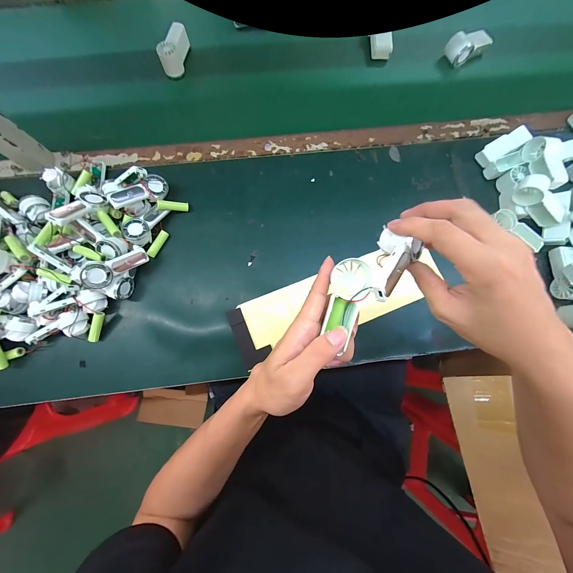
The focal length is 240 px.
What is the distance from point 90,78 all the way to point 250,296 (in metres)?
0.504

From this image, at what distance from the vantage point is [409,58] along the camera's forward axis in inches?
20.58

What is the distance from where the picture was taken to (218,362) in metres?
0.390

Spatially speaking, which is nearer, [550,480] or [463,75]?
[550,480]

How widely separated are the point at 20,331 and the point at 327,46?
802 mm

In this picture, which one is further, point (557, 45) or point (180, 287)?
point (557, 45)

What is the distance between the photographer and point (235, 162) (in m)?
0.463

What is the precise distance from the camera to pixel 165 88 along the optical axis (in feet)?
1.682

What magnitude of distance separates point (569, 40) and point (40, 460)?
2319 mm

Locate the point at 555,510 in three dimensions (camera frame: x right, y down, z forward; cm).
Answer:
(28.9, 24.1, 25.9)

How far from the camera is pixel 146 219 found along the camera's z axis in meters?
0.414

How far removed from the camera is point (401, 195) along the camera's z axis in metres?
0.444

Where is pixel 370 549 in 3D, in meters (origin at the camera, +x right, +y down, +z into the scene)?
(0.083, 0.260, 0.238)

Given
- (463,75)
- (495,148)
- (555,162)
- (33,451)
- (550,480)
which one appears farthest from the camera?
(33,451)

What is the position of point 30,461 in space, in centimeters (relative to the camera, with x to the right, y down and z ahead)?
(-119.7, 81.9, 112.7)

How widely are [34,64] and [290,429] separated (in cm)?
72.5

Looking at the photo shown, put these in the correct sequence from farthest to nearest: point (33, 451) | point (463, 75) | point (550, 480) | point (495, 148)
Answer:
point (33, 451)
point (463, 75)
point (495, 148)
point (550, 480)

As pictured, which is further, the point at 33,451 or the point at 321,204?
the point at 33,451

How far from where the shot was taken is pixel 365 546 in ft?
0.794

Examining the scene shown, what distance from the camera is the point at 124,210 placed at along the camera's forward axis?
16.43 inches

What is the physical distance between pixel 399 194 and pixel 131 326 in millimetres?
532

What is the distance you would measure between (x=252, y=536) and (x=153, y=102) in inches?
29.59

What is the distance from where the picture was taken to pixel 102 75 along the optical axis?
1.494 ft
